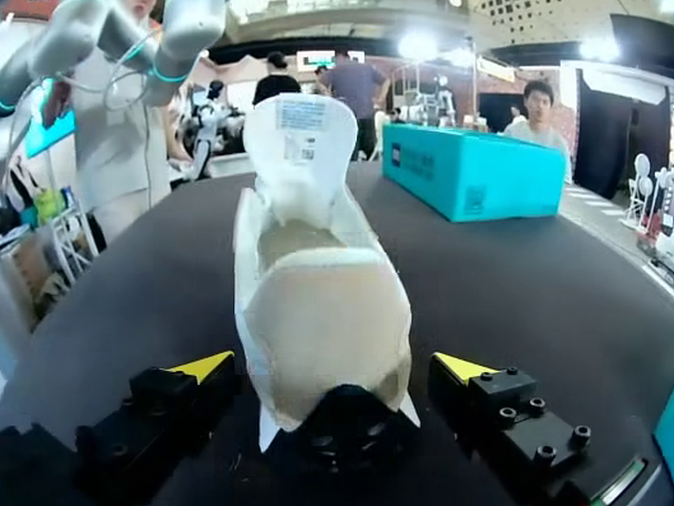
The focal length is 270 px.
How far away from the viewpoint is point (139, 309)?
0.780ft

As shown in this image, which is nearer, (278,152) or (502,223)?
(278,152)

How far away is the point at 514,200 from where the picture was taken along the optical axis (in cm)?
39.9

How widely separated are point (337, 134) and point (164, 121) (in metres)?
1.061

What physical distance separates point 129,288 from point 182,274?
8.3 cm

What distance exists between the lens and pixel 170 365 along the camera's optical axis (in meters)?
0.176

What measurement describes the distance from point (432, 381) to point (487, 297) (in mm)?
170

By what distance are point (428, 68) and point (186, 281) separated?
6503mm

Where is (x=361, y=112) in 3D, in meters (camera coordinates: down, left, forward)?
(-1.399, -0.244, 2.412)

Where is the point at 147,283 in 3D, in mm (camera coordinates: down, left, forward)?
(38, 244, 281)

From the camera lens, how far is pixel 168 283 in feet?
0.920

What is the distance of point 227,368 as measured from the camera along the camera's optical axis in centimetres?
9.6

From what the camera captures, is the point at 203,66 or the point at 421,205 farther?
the point at 203,66

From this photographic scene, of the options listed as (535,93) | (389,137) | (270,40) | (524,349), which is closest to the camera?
(524,349)

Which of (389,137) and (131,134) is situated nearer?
(389,137)

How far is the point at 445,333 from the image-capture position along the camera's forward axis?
202mm

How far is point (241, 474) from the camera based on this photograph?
10.7 cm

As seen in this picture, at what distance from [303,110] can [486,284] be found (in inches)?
9.54

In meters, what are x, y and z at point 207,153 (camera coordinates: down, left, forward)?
(-1.221, 1.576, 2.838)

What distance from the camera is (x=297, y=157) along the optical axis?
0.187m

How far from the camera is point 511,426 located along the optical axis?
50mm

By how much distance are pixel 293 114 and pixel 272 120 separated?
16 mm

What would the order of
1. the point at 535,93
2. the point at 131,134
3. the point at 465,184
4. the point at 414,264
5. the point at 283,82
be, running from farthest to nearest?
the point at 283,82, the point at 535,93, the point at 131,134, the point at 465,184, the point at 414,264
